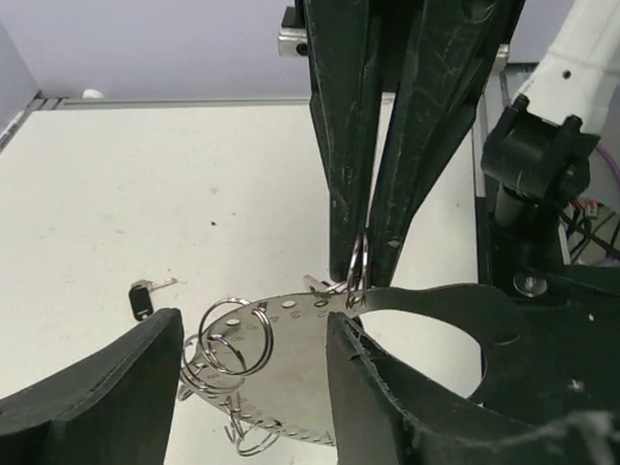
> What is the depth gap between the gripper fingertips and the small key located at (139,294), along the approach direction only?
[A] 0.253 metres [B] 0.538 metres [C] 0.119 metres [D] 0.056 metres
[A] 0.253 metres
